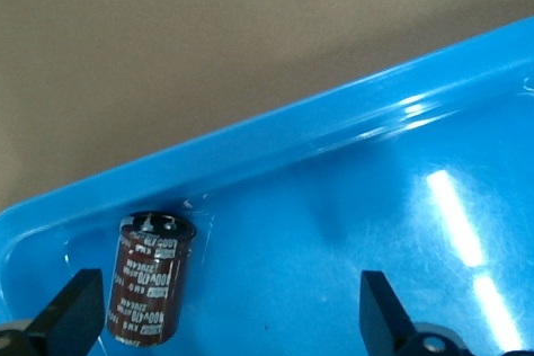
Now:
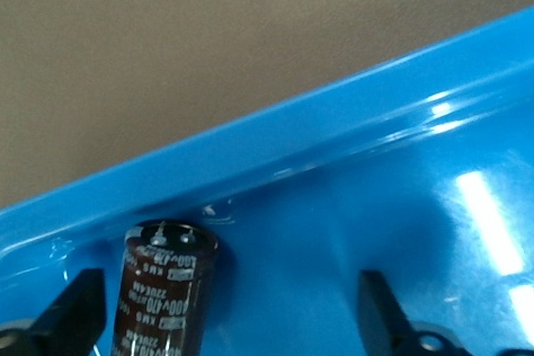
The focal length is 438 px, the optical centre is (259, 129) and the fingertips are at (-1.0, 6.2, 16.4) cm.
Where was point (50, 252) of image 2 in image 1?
[55, 239]
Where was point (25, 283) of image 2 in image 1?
[36, 264]
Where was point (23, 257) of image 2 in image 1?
[34, 241]
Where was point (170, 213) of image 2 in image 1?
[156, 206]
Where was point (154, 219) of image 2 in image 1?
[143, 211]
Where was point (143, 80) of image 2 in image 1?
[134, 98]
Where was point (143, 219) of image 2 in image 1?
[134, 210]
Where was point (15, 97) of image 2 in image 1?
[24, 109]
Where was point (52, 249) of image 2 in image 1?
[58, 236]
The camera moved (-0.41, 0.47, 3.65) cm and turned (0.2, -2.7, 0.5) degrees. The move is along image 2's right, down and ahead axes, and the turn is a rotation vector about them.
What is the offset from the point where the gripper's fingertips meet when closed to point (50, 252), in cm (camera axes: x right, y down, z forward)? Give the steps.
Same point in image 1: (55, 239)
Lens distortion: small
Corrected for the turn = (55, 239) rotated by (-0.2, 2.7, -0.5) degrees = (80, 240)
Parallax in x = 80 - 50 = 30 px
Pixels from centre = 80 - 259 = -179 px
Depth = (focal length * move right - pixels from centre * move ahead) / parallax = (438 * (-0.41) - (-179) * 3.65) / 30 = (-179.58 - (-653.35)) / 30 = 473.77 / 30 = 15.8 cm
Right of the camera = (x - centre x) * depth / focal length = (50 - 259) * 15.8 / 438 = -7.5 cm
Down from the camera = (y - centre y) * depth / focal length = (252 - 129) * 15.8 / 438 = 4.4 cm
From the fingertips = (right, down, depth) - fingertips = (-7.5, 4.4, 15.8) - (-1.0, 6.2, 16.4) = (-6.5, -1.8, -0.6) cm
Between the fingers? no
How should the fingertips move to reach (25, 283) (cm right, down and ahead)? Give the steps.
Same point in image 1: (36, 264)
Lens distortion: small
Corrected for the turn = (36, 264) rotated by (-0.2, 2.7, -0.5) degrees = (62, 264)
Parallax in x = 62 - 25 = 37 px
Pixels from centre = 62 - 259 = -197 px
Depth = (focal length * move right - pixels from centre * move ahead) / parallax = (438 * (-0.41) - (-197) * 3.65) / 37 = (-179.58 - (-719.05)) / 37 = 539.47 / 37 = 14.6 cm
Right of the camera = (x - centre x) * depth / focal length = (25 - 259) * 14.6 / 438 = -7.8 cm
Down from the camera = (y - centre y) * depth / focal length = (283 - 129) * 14.6 / 438 = 5.1 cm
From the fingertips = (right, down, depth) - fingertips = (-7.8, 5.1, 14.6) - (-1.0, 6.2, 16.4) = (-6.8, -1.1, -1.8) cm
Between the fingers? no
